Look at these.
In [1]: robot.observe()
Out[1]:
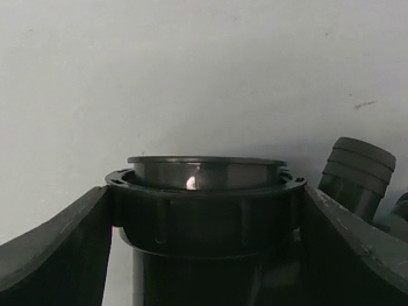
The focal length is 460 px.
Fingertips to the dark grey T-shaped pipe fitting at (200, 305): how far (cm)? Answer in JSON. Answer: {"value_cm": 3.5}
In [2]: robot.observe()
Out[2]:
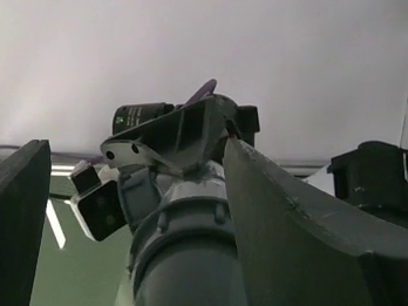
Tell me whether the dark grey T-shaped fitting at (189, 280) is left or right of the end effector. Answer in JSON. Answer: {"value": "right"}
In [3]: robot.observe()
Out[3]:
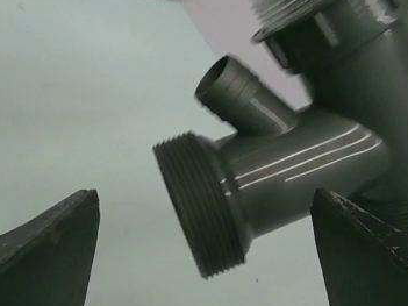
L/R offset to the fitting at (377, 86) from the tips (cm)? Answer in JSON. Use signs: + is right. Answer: {"right_cm": 6.4}
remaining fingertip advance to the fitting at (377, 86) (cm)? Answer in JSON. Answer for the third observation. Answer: {"value_cm": 4.1}
